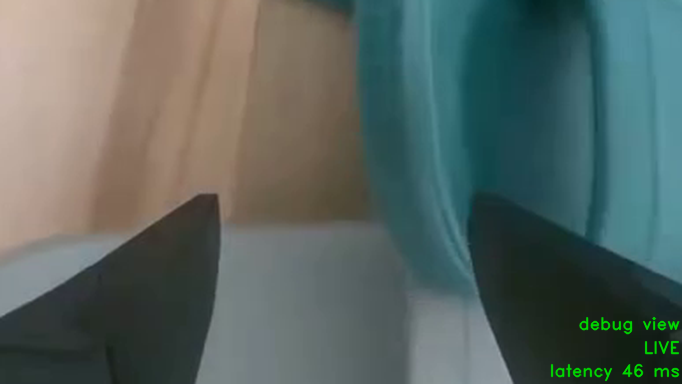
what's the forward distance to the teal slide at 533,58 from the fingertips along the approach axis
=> 6.2cm
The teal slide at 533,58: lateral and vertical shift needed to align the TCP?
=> Right: 5.6cm, up: 1.4cm
